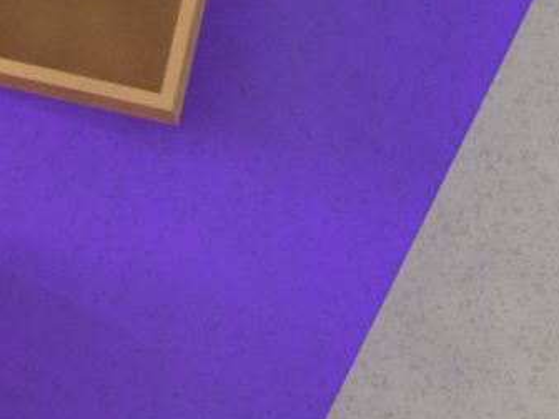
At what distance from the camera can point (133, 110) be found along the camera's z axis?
4.292ft

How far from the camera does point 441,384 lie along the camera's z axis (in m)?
2.055

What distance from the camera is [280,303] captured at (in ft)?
4.540

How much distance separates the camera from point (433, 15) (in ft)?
4.562

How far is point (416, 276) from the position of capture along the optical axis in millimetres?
2056

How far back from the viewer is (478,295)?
205.8cm
